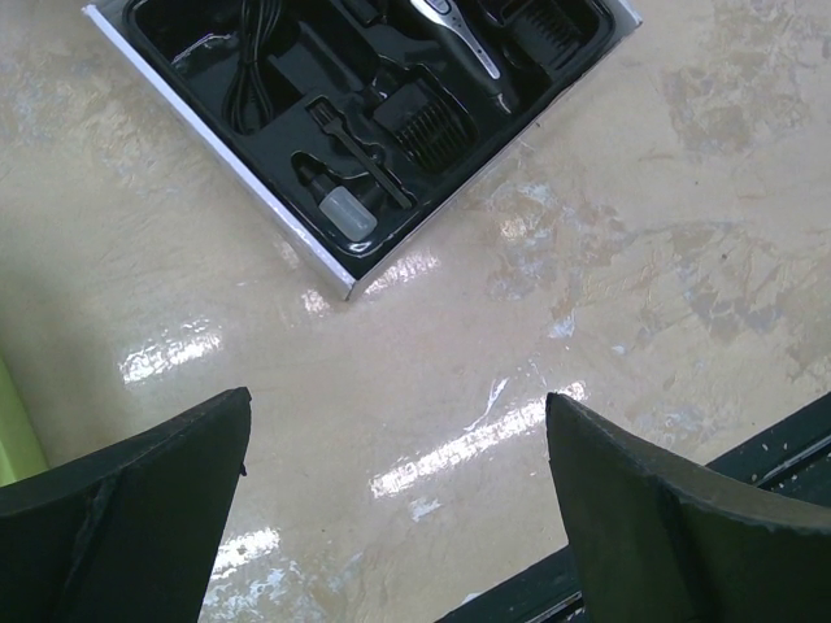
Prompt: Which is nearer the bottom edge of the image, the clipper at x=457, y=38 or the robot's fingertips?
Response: The robot's fingertips are nearer the bottom of the image than the clipper at x=457, y=38.

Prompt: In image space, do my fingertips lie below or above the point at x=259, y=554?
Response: The fingertips appear above the point at x=259, y=554 in the image.

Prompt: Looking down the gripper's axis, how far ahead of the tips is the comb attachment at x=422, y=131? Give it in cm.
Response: The comb attachment at x=422, y=131: 21.1 centimetres.

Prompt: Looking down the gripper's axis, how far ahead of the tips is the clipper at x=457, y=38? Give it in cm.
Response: The clipper at x=457, y=38: 26.6 centimetres.

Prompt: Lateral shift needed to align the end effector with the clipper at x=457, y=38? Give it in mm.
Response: Maybe 32 millimetres to the right.

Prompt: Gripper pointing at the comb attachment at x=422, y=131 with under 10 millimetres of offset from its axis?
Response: no

